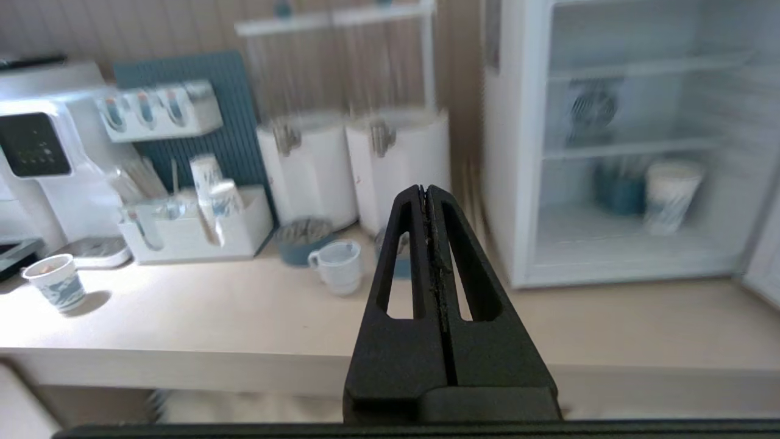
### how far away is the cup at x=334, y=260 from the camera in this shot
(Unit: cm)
Around 71.6 cm.

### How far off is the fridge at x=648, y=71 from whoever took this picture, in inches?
Around 25.9 in.

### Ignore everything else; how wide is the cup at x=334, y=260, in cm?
Around 7.7 cm.

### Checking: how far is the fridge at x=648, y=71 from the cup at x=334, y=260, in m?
Around 0.625 m.

